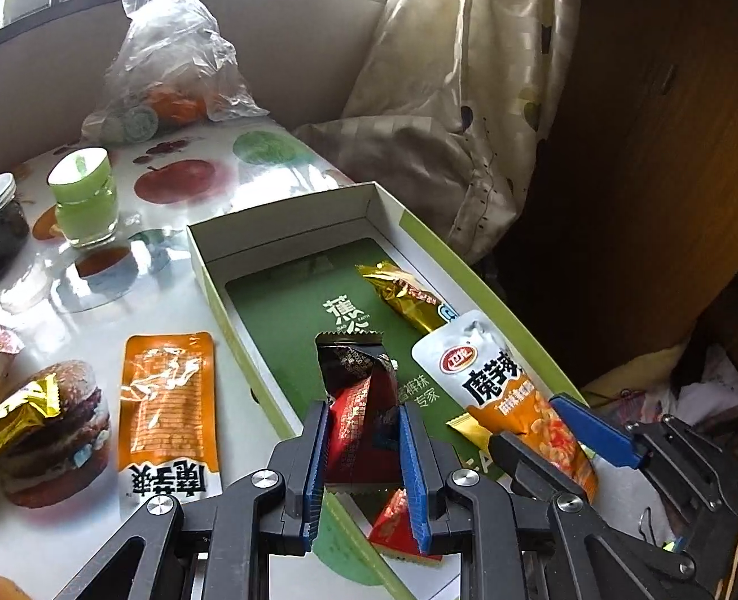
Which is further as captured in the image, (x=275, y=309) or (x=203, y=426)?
(x=275, y=309)

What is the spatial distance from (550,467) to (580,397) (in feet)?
0.279

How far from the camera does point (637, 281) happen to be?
2.089ft

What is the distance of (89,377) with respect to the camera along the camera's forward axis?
0.145m

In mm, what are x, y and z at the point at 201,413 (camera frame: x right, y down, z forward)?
(-83, 55, 150)

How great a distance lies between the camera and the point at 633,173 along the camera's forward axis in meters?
0.557

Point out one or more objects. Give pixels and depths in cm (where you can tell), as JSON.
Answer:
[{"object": "green box", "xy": [478, 288], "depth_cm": 21.6}, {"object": "dark red packet", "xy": [360, 397], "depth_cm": 11.6}, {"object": "table", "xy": [53, 538]}]

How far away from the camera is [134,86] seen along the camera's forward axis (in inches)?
10.78

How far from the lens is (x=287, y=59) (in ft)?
1.593

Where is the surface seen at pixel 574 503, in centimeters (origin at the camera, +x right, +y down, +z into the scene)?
(4.9, 4.6, 6.0)

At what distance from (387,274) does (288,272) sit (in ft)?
0.216

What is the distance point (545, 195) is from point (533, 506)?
0.830m

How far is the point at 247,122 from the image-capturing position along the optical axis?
0.386 metres

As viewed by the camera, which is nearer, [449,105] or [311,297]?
[311,297]

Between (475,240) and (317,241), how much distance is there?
0.386 metres

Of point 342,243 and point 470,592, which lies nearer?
point 470,592

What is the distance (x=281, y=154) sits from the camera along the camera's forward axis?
0.340 m

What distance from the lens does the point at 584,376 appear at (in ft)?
2.672
